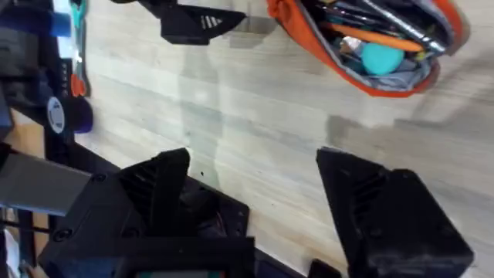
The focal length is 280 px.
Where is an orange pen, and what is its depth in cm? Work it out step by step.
Location: (370, 35)
Opposite edges: (330, 27), (422, 49)
Size in the image = √((422 − 330)² + (49 − 27)²) = 95 px
Physical size ≈ 10.0 cm
Depth = focal length × physical size ÷ size in the image = 280 × 10.0 ÷ 95 = 29.5 cm
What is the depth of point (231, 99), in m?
0.486
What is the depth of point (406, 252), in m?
0.098
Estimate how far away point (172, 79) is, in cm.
56.3
